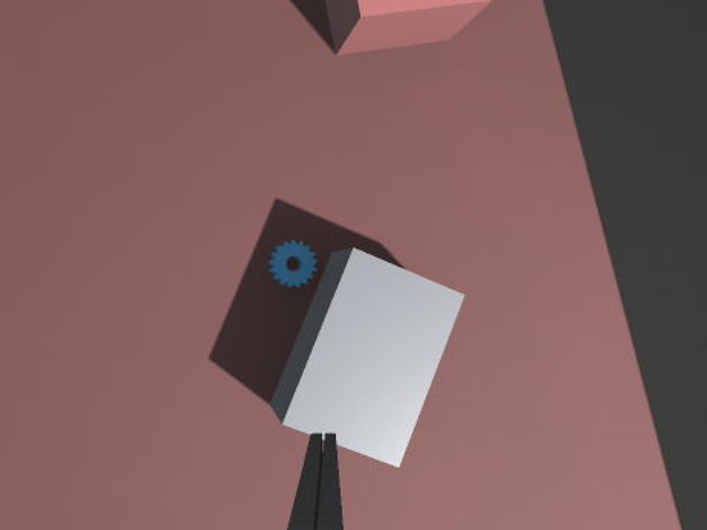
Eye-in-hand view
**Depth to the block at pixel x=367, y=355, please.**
Looking through the camera, the block at pixel x=367, y=355 is about 34 cm away.

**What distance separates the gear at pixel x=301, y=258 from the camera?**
The distance between the lens and the gear at pixel x=301, y=258 is 37 cm.

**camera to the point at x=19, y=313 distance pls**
The distance from the camera to the point at x=19, y=313 is 36 cm.

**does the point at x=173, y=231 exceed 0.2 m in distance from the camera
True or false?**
True

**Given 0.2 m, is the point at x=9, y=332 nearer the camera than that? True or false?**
False

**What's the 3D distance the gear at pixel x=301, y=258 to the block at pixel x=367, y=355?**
In the real scene, the gear at pixel x=301, y=258 and the block at pixel x=367, y=355 are separated by 6 cm, point to point.

